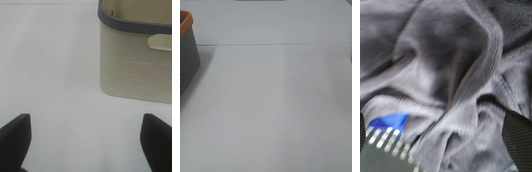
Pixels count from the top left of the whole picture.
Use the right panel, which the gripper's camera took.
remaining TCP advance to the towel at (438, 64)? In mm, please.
61 mm
